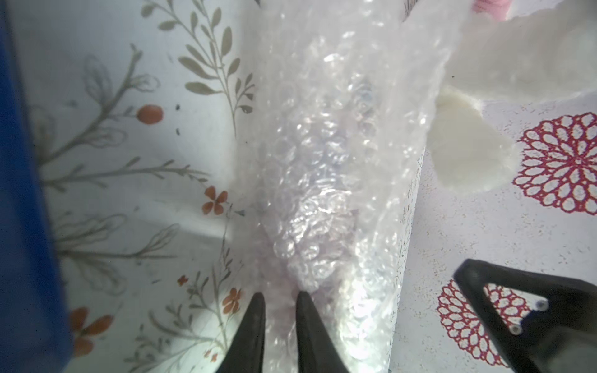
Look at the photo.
A string stretched from the spot at (515, 238) to the spot at (238, 90) would measure 0.67 m.
The depth of the spot at (230, 166) is 0.09 m.
In this image, the depth of the spot at (238, 90) is roughly 0.08 m.
The spot at (61, 204) lies at roughly 0.05 m from the camera.
